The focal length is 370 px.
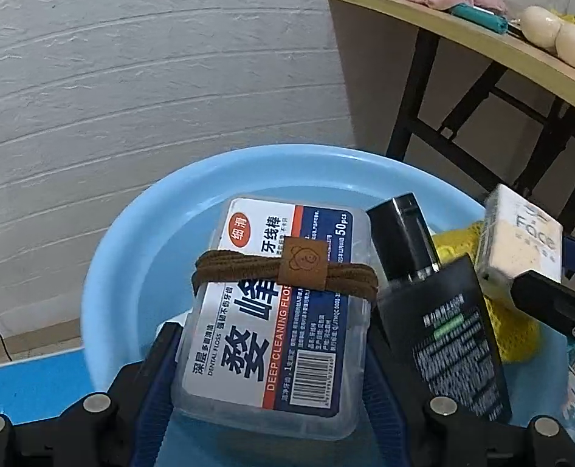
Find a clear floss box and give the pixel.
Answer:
[273, 314]

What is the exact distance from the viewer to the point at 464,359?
0.131 m

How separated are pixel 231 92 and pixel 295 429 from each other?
613 mm

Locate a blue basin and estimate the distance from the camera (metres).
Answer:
(118,277), 0.167 metres

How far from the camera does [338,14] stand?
601 mm

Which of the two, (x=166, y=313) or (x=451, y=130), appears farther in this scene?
(x=451, y=130)

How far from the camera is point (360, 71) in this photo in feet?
2.338

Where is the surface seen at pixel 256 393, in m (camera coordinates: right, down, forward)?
(-0.008, 0.042, 0.092)

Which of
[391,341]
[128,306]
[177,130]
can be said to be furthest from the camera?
[177,130]

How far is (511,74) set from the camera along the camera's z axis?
0.571 metres

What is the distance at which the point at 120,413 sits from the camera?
6.9 cm

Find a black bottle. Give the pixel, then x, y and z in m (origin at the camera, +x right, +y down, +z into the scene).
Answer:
[440, 319], at (0.058, 0.032, 0.130)

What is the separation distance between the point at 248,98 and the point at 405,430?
0.644 meters

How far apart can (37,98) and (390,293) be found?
567 millimetres

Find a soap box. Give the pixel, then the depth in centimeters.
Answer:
(516, 242), 15.8 centimeters

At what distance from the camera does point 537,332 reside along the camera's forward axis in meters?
0.161

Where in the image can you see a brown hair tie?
[284, 274]

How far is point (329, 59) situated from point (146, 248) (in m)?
0.597

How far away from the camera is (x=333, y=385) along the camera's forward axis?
0.093 m

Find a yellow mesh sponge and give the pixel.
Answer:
[509, 325]

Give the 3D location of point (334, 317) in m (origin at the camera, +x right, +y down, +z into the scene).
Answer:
(0.014, 0.024, 0.104)

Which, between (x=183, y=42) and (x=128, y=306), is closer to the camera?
(x=128, y=306)

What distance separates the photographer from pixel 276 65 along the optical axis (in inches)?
24.43
